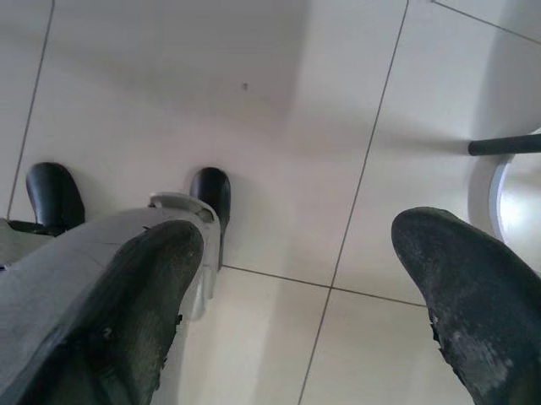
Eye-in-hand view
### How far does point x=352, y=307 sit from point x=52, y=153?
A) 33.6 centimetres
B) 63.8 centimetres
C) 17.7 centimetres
B) 63.8 centimetres

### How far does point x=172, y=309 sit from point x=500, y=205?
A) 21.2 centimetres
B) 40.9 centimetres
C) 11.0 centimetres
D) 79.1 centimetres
D) 79.1 centimetres

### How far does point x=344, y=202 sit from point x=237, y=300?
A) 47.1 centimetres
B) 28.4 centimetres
B) 28.4 centimetres

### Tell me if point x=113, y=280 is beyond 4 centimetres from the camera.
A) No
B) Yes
B) Yes

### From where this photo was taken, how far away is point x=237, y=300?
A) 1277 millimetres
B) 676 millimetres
B) 676 millimetres

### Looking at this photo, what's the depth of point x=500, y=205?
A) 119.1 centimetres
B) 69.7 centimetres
B) 69.7 centimetres

